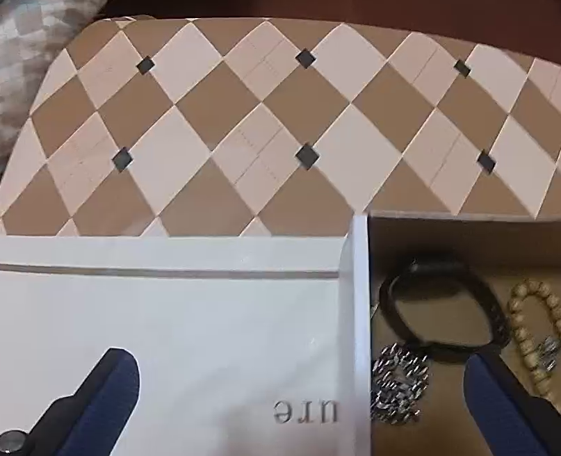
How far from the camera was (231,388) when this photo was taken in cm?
21.3

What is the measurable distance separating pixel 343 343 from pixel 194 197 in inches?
4.83

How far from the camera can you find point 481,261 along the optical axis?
0.211m

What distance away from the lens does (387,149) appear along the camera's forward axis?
264 mm

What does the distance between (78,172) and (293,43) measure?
0.180m

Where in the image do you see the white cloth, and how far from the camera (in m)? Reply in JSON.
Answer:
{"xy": [157, 351], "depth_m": 0.221}

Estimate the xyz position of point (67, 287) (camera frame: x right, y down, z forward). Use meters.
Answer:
(-0.129, 0.036, 0.235)

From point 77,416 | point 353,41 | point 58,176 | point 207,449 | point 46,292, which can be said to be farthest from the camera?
point 353,41

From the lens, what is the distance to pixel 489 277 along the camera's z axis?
0.738ft

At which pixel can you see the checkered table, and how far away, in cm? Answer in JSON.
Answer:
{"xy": [296, 121], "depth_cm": 27.2}

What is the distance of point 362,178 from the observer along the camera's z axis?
0.256 metres

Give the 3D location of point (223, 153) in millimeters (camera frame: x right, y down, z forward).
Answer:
(-36, -47, 265)

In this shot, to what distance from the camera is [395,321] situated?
210 millimetres

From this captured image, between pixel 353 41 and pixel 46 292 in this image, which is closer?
pixel 46 292

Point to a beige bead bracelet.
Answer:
(550,351)

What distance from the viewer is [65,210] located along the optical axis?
0.253 meters

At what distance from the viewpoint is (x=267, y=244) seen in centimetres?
24.3

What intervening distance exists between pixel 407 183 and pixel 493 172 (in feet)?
0.209

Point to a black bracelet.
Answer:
(438, 313)

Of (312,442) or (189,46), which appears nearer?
(312,442)

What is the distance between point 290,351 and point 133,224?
120 mm
